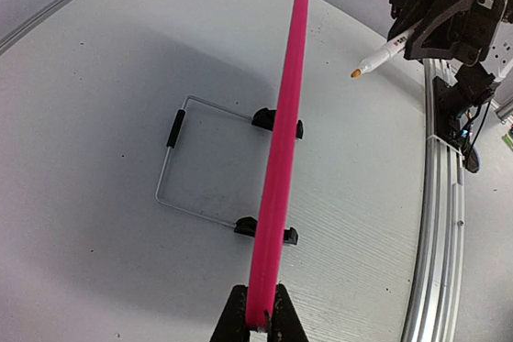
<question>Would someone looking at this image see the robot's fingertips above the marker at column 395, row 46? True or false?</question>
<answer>False.</answer>
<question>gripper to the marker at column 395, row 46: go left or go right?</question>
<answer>Right.</answer>
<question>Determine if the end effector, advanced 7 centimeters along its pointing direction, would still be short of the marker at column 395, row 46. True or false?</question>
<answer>True.</answer>
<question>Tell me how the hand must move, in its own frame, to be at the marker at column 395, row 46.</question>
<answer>Right: 8.5 centimeters, up: 6.1 centimeters, forward: 12.8 centimeters.</answer>
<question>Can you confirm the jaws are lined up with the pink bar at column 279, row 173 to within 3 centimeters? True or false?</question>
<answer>False.</answer>
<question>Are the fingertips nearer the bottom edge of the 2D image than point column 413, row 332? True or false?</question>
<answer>False.</answer>
